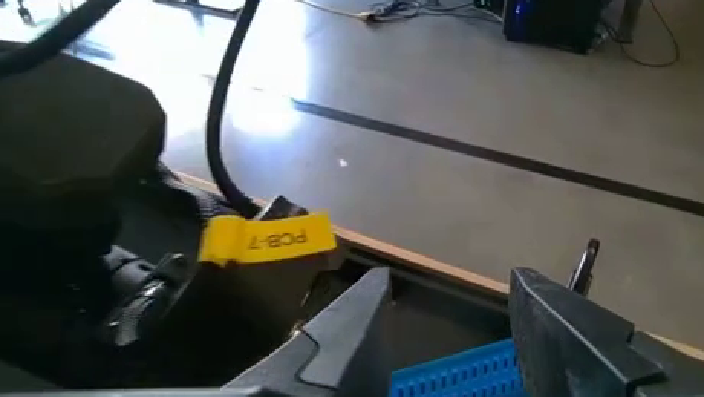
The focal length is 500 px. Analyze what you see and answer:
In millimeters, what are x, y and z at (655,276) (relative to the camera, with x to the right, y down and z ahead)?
(924, 238, 1411)

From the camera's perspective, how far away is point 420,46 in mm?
2756

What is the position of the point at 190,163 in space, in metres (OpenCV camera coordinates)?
(-0.646, -0.143, 2.113)

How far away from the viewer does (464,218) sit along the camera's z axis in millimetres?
1698

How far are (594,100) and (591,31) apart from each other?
54.8 cm

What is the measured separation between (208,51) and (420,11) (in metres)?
1.296

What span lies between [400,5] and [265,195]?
193.7 centimetres

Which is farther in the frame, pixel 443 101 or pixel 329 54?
pixel 329 54

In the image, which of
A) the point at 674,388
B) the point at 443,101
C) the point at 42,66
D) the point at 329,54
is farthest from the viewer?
the point at 329,54

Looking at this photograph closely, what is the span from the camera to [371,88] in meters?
2.459

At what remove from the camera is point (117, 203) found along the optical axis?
0.541 ft

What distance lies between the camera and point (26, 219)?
0.154 metres

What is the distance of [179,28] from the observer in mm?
3198

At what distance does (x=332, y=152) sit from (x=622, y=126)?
1236 mm

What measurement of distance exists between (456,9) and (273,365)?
334.6 centimetres

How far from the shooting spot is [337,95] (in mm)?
2421

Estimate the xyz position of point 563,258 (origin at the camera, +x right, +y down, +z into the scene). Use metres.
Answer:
(0.673, 0.189, 1.513)

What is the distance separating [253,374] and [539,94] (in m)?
2.437

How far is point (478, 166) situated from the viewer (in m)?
1.915

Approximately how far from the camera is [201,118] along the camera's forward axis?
237.7cm

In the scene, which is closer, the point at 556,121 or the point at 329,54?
the point at 556,121

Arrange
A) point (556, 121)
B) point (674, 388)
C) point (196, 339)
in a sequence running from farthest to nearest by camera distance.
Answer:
point (556, 121) → point (196, 339) → point (674, 388)

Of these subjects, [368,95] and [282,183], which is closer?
[282,183]
